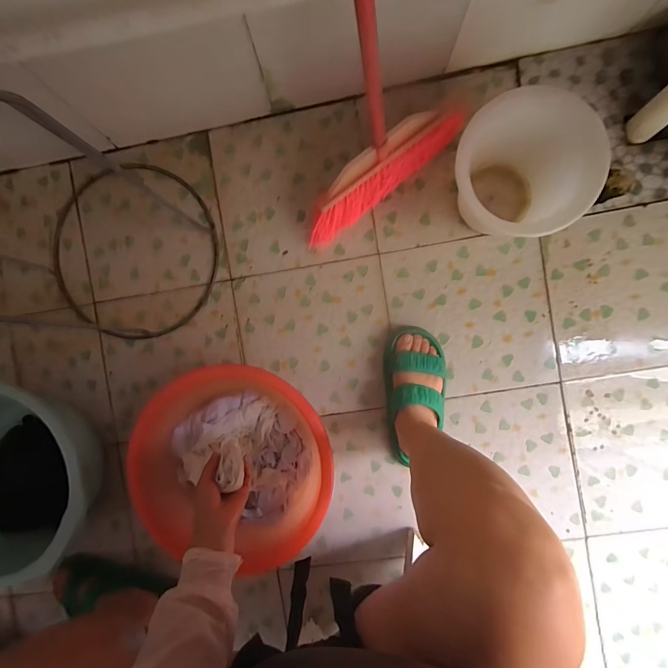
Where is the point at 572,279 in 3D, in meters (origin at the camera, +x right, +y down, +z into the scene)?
(0.449, -0.100, 0.687)

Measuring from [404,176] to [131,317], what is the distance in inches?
24.50

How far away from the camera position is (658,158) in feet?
2.259

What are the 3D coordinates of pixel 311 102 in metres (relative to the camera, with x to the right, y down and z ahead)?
(-0.045, -0.442, 0.700)

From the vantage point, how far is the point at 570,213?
21.62 inches

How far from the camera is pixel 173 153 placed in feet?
2.398

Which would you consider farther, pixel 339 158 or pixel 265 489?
pixel 339 158

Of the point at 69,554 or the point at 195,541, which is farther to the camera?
the point at 69,554

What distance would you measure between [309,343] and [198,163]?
0.429 m

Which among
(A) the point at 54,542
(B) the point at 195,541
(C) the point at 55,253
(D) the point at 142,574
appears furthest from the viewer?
(C) the point at 55,253

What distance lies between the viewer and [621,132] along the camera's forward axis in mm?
689

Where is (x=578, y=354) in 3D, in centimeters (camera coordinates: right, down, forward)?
(46.3, 4.2, 68.2)

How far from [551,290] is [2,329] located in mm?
1141

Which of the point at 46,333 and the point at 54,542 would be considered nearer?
the point at 54,542

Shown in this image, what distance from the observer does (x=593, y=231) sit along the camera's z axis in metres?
0.690

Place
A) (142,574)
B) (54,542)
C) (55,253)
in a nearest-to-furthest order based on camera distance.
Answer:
(54,542) < (142,574) < (55,253)

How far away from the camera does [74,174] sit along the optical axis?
2.431 ft

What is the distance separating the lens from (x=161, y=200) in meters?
0.723

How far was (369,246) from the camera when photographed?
28.20 inches

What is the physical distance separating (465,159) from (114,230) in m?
0.682

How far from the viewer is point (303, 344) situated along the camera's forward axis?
2.327 ft

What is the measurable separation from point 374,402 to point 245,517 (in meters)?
0.339

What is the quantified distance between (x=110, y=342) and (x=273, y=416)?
39.8 centimetres
